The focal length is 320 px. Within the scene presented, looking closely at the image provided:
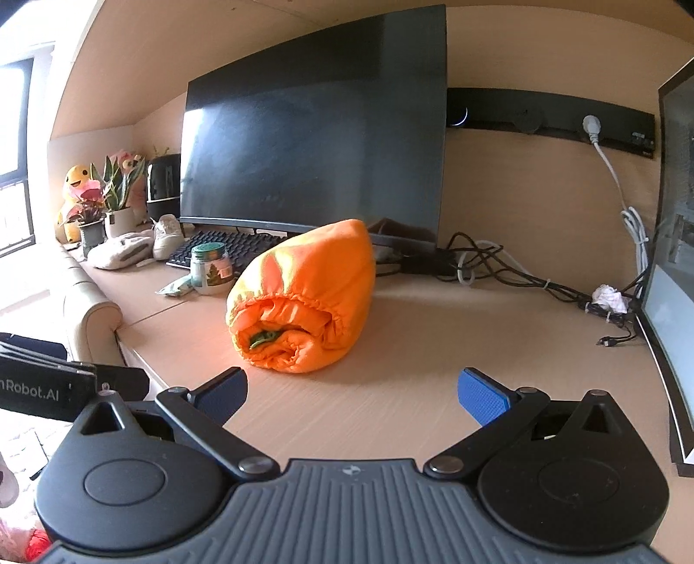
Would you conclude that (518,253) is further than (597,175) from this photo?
Yes

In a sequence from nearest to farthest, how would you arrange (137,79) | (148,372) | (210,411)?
1. (210,411)
2. (148,372)
3. (137,79)

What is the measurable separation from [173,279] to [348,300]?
0.435m

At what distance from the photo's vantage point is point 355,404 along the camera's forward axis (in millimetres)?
309

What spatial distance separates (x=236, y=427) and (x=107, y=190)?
0.964 m

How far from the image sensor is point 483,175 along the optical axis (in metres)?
0.554

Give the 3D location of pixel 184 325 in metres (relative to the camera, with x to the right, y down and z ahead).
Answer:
(-0.247, 0.048, 0.440)

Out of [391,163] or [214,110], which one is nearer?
[391,163]

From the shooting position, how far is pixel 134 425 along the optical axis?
6.2cm

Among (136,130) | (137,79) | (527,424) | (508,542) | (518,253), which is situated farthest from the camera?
(136,130)

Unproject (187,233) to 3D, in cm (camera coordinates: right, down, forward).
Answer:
(-45.8, -16.6, 82.4)

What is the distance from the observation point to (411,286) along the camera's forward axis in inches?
22.31

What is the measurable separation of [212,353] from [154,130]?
4.089 feet

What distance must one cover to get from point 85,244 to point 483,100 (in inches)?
43.48

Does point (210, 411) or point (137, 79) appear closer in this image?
point (210, 411)

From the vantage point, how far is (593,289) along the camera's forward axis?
496 millimetres

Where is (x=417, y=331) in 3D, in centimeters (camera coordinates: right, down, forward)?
(8.8, 5.1, 43.4)

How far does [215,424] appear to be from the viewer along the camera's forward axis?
7.1cm

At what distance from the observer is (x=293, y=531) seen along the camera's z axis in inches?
1.57

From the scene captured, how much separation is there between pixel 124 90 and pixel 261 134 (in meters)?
0.700

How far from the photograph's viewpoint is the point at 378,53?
0.418m

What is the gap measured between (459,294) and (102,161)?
1.640 metres

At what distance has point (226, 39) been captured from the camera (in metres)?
0.587
